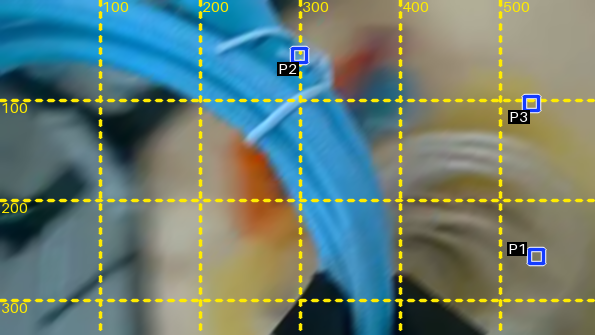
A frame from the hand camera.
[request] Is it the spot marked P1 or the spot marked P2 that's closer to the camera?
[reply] the spot marked P2
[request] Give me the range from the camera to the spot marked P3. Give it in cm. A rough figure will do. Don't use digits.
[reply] thirty-four centimetres
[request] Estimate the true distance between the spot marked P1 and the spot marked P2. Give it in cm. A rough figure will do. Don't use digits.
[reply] twenty-three centimetres
